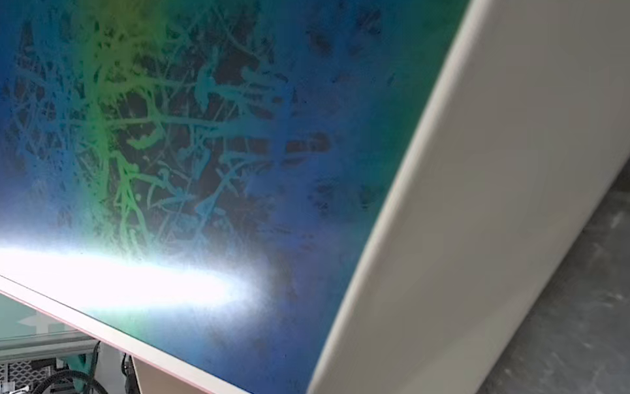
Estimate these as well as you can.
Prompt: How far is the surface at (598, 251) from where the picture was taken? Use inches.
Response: I'd estimate 4.9 in.

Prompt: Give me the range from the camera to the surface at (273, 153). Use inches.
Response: It's roughly 4.2 in from the lens.

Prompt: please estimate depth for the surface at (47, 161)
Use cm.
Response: I'd say 15.2 cm.

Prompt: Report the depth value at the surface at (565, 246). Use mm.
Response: About 128 mm.

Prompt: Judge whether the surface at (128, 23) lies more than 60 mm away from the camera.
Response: Yes

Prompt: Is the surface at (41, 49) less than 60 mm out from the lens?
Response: No

